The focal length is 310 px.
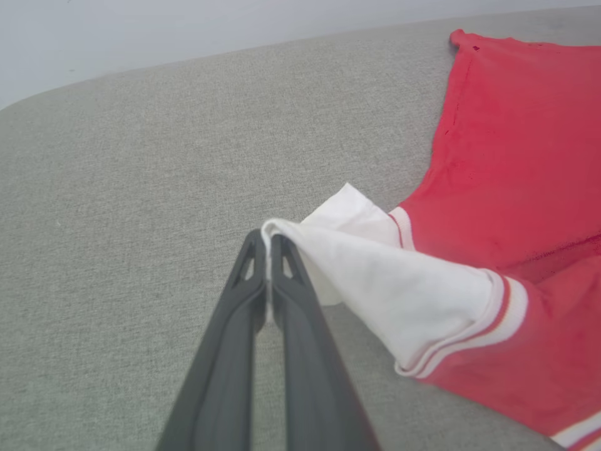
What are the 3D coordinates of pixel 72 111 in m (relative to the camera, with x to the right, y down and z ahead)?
(-0.255, -0.127, 0.319)

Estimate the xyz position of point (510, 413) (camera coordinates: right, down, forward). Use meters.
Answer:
(0.100, 0.089, 0.148)

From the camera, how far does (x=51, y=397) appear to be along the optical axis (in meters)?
0.157

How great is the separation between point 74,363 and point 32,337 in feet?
0.122

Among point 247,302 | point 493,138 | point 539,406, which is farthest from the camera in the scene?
point 493,138

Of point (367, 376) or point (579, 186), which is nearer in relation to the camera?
point (367, 376)

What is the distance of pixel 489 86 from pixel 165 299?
31.5 centimetres

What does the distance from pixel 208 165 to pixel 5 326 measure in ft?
0.564

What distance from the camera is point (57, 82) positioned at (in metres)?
0.561

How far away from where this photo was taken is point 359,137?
249 millimetres

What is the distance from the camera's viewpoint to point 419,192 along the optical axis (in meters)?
0.209

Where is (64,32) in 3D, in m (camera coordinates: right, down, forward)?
(-0.420, -0.344, 0.494)

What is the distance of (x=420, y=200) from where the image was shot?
20.7cm

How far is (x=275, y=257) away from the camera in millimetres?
88

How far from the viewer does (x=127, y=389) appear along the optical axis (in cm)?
15.9

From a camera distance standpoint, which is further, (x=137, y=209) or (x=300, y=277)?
(x=137, y=209)

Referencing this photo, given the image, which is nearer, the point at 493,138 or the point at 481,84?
the point at 493,138

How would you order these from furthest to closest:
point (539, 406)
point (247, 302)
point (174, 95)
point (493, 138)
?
point (174, 95) > point (493, 138) > point (539, 406) > point (247, 302)

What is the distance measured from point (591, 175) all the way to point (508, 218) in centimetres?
7.9

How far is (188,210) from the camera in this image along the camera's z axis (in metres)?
0.218

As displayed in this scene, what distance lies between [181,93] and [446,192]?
0.276m

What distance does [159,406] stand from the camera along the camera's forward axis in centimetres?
15.5

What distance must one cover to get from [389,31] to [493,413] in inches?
15.63
